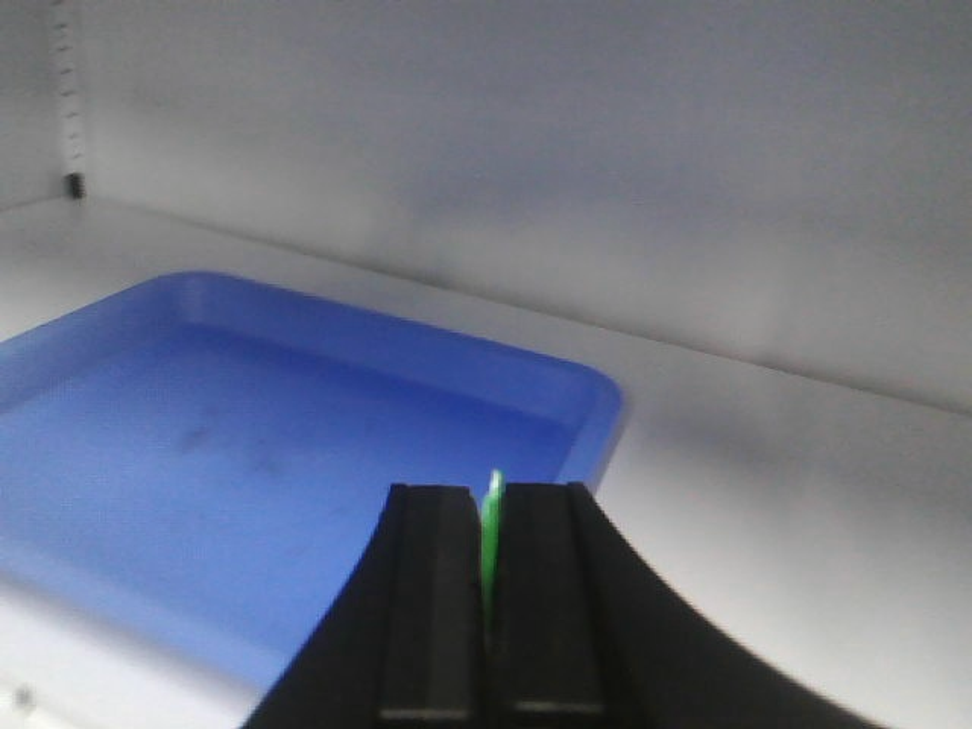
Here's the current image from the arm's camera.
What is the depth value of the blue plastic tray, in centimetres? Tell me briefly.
Roughly 37.6 cm.
